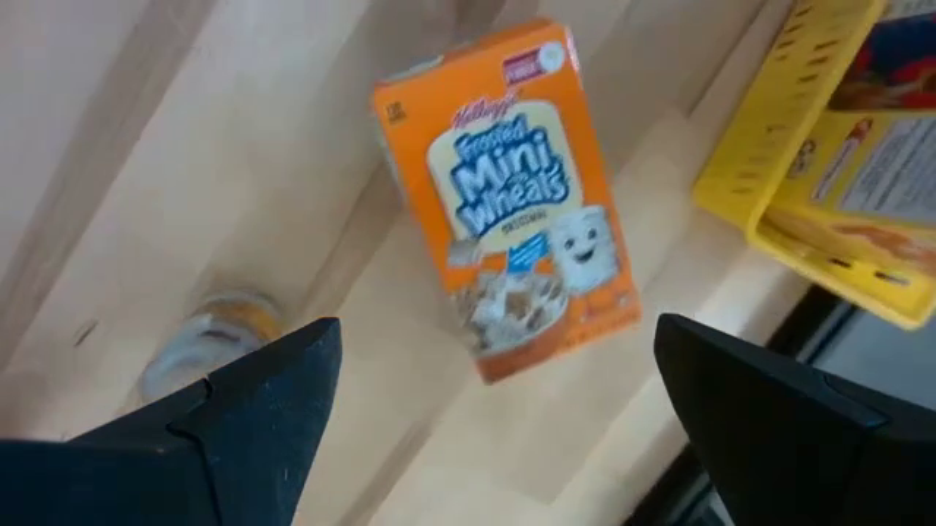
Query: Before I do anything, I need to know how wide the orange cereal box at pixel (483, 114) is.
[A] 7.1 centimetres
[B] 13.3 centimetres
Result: [A]
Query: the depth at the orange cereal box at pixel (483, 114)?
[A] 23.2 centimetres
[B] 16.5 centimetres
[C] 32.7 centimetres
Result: [B]
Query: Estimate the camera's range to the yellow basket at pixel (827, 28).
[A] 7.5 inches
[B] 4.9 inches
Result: [A]
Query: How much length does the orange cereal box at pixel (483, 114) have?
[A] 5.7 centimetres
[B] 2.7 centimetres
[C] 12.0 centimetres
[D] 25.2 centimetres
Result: [C]
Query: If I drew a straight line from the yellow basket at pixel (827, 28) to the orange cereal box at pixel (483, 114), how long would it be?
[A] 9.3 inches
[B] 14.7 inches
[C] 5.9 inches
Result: [C]
